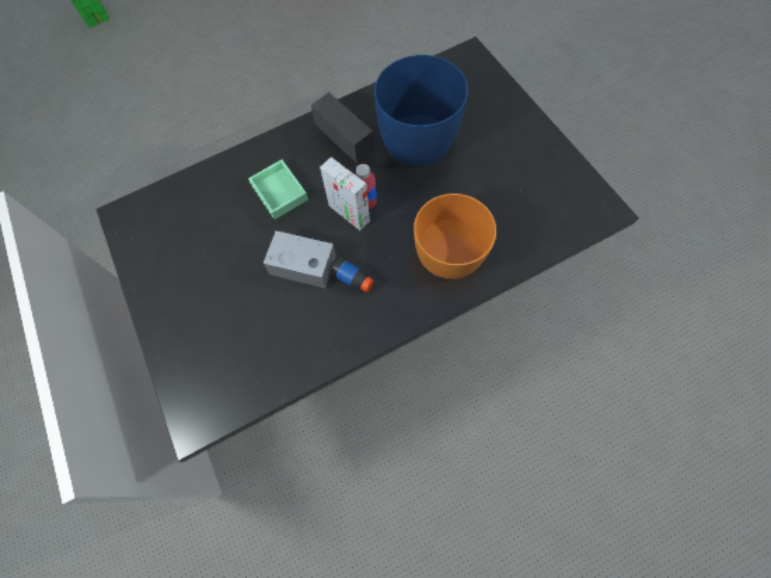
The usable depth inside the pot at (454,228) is 3.6 inches.
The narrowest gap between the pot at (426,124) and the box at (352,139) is 0.6 inches.
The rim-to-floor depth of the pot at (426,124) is 6.8 inches.
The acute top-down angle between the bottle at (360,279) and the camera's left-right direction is 32°.
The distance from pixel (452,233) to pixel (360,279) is 9.5 inches.
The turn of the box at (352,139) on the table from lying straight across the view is 48°.
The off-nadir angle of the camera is 21°.
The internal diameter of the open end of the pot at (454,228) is 6.3 inches.
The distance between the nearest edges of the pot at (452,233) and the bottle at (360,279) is 4.4 inches.
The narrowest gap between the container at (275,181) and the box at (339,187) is 2.2 inches.
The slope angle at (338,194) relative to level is 90°.
